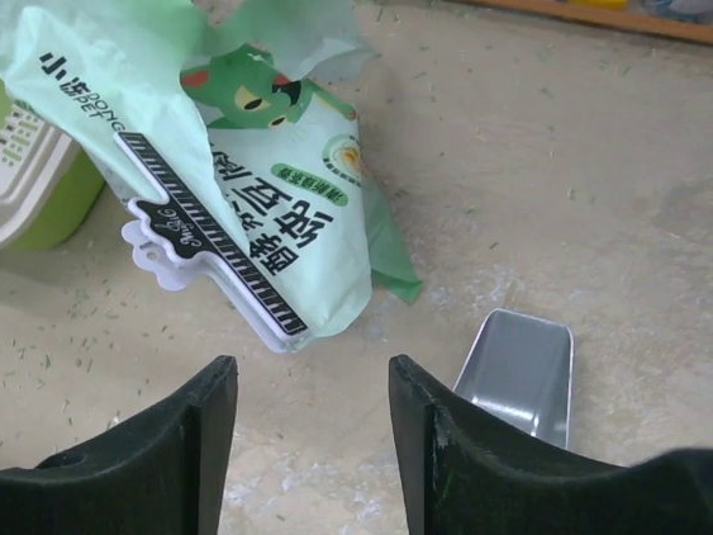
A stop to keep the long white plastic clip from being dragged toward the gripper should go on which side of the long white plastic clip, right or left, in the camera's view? right
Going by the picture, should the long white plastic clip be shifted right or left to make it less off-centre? right
